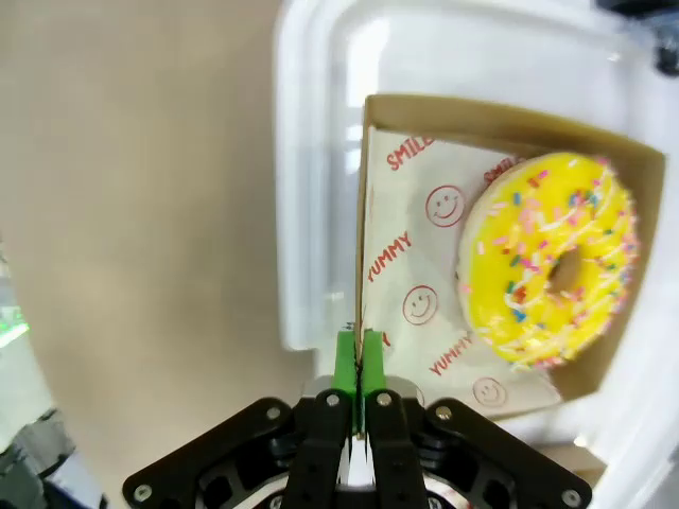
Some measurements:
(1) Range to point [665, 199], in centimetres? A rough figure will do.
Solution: About 15 centimetres.
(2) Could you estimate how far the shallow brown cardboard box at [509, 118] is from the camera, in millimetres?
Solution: About 136 millimetres.
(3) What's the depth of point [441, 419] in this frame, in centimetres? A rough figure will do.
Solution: About 10 centimetres.
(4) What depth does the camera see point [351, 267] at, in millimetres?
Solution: About 184 millimetres.
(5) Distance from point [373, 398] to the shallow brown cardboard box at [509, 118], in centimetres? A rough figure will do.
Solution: About 12 centimetres.
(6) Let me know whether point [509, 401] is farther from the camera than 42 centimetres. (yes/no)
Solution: No.
